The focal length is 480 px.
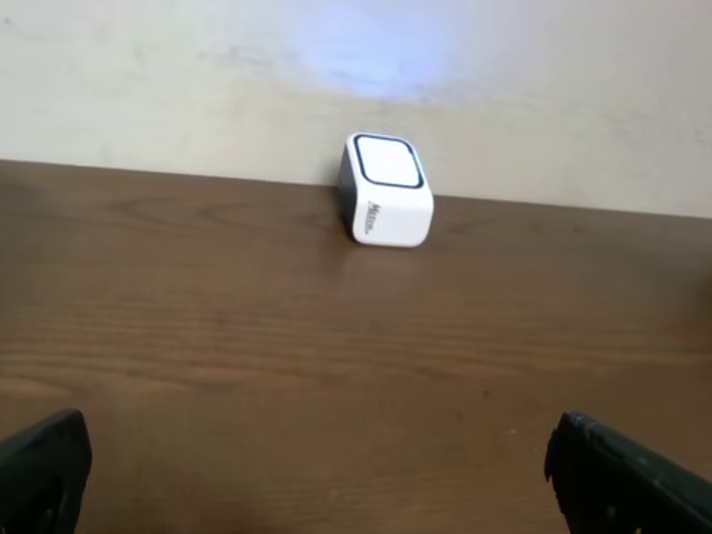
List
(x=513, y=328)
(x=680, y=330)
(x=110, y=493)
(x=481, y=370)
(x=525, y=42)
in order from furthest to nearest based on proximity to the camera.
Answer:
1. (x=525, y=42)
2. (x=680, y=330)
3. (x=513, y=328)
4. (x=481, y=370)
5. (x=110, y=493)

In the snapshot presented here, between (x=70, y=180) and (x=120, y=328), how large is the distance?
257mm

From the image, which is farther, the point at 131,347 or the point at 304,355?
the point at 304,355

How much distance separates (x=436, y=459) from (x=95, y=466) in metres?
0.202

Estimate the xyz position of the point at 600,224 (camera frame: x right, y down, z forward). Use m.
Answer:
(0.369, -0.064, 0.761)

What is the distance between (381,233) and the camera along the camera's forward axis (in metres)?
0.516

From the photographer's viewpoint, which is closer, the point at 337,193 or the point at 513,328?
the point at 513,328

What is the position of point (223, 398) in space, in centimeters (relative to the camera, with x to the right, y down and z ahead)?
(-8.7, 8.6, 30.8)

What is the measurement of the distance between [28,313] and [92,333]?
0.164 ft

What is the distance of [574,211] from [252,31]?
0.559 metres

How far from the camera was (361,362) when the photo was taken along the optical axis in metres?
0.370

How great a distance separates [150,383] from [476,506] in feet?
0.705

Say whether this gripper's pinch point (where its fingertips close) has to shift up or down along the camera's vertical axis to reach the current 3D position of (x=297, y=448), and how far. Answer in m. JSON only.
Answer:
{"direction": "down", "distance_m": 0.076}

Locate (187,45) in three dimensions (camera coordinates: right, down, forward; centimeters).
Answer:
(-18.0, -23.7, 50.0)

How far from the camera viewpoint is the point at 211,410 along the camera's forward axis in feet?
0.977

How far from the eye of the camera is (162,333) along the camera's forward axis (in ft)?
1.128

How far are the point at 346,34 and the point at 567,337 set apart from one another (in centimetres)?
39.8

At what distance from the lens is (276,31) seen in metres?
0.520

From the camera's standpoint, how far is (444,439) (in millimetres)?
325

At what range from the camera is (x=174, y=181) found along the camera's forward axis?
553mm

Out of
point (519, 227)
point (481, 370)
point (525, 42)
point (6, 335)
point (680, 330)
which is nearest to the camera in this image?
point (6, 335)

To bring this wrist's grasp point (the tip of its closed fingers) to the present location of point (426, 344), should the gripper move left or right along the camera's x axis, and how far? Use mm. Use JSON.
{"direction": "right", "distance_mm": 66}

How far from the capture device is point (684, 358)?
0.488 meters

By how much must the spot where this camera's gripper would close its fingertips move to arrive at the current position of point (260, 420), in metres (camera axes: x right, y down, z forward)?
(-0.052, 0.063, 0.206)

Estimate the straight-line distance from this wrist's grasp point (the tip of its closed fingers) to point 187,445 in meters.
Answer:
0.211

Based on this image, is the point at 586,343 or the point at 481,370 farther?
the point at 586,343

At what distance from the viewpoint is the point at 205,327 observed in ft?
1.180
